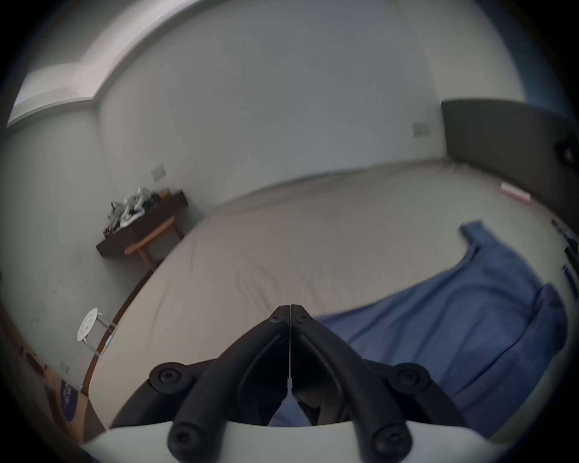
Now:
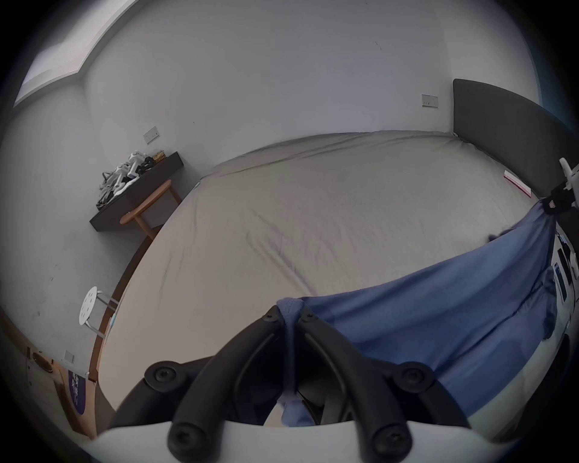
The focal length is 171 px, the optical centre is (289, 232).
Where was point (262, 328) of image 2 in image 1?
on the gripper
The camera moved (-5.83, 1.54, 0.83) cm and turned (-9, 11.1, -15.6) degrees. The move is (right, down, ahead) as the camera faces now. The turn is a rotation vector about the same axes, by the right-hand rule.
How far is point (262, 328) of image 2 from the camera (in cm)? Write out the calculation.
In image 1: it moves with the camera, so can't triangulate
Depth: about 8.0 cm
